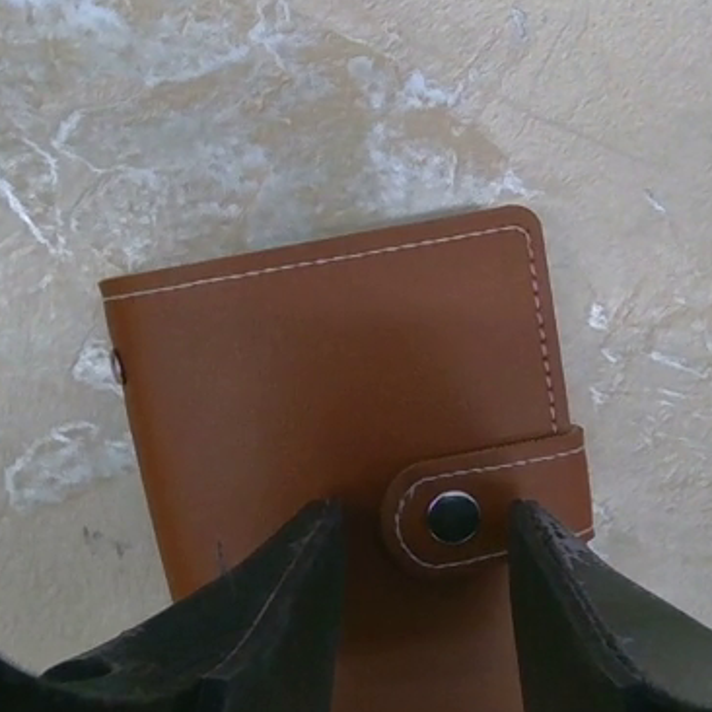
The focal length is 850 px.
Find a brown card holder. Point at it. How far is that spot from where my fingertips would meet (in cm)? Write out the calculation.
Where the fingertips would meet: pixel (427, 527), depth ~ 14.8 cm
Brown card holder: pixel (339, 364), depth ~ 14.9 cm
Ahead = object depth - fingertip depth = 14.9 - 14.8 = 0.1 cm
Right of the fingertips ~ -1.5 cm
Down from the fingertips ~ -2.8 cm
Straight-line distance = sqrt(ahead**2 + right**2 + down**2) = sqrt(0.1**2 + (-1.5)**2 + (-2.8)**2) = 3.2 cm
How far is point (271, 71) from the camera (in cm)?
15.7
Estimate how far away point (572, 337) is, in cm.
17.2
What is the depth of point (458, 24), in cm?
16.0
